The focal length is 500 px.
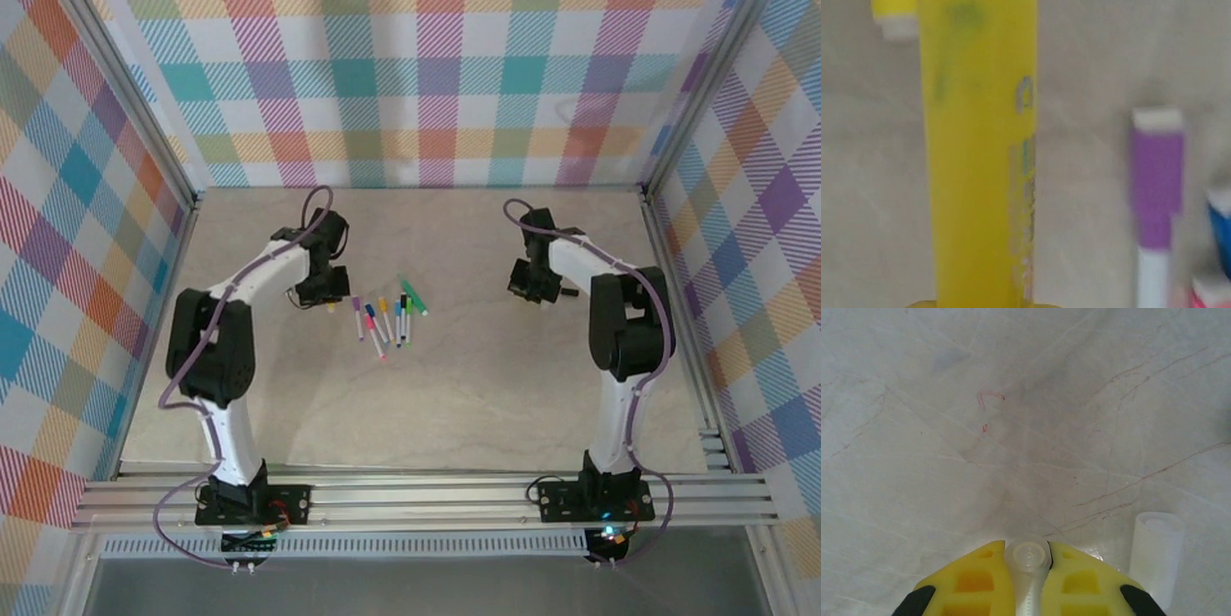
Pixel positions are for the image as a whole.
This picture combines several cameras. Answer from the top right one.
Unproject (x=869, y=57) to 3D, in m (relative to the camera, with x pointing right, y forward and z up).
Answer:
(-0.043, 0.135, 0.027)

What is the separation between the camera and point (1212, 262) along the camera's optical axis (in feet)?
0.523

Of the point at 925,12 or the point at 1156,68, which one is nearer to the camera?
the point at 925,12

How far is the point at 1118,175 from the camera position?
0.150 meters

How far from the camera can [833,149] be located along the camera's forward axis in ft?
0.458

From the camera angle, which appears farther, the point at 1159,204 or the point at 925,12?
the point at 1159,204

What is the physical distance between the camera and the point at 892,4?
0.391ft

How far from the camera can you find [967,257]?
7.5 centimetres

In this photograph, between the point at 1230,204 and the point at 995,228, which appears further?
the point at 1230,204

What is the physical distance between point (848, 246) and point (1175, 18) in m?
0.115

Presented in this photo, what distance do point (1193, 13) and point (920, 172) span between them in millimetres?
89

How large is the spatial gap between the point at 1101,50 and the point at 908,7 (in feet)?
0.180

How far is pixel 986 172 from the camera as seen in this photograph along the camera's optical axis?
0.071 m

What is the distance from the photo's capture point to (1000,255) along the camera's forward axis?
0.075m

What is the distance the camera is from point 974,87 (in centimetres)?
6.8

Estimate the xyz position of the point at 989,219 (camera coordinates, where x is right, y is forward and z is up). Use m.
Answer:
(-0.005, 0.073, -0.010)

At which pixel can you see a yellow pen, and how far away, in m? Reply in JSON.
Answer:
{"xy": [978, 135], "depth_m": 0.069}

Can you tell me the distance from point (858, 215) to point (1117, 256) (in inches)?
3.11
